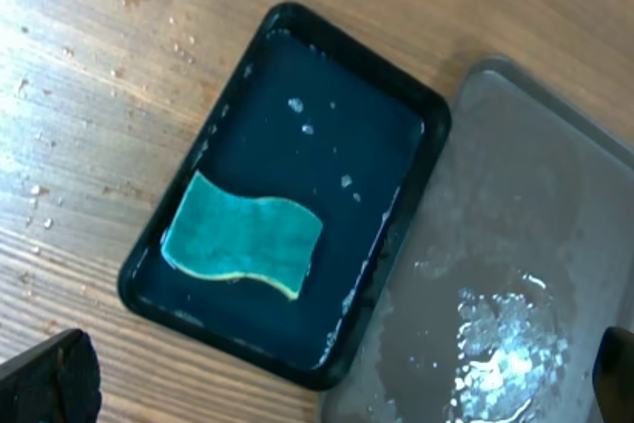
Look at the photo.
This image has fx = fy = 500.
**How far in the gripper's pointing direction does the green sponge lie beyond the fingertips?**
Moving straight along its axis, the tool tip reaches the level of the green sponge after 25.2 centimeters.

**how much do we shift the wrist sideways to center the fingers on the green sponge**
The lateral offset of the green sponge from the gripper fingertips is 8.3 centimeters to the left.

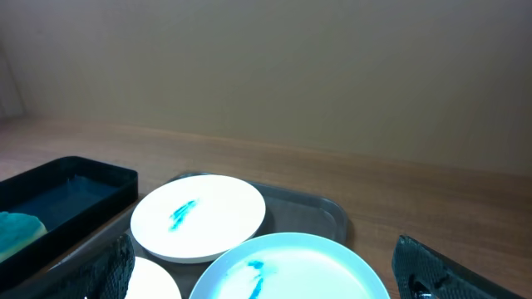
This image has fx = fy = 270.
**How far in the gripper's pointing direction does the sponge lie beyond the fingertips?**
Moving straight along its axis, the tool tip reaches the level of the sponge after 18.3 centimeters.

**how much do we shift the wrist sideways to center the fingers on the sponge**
The lateral offset of the sponge from the gripper fingertips is 29.6 centimeters to the left.

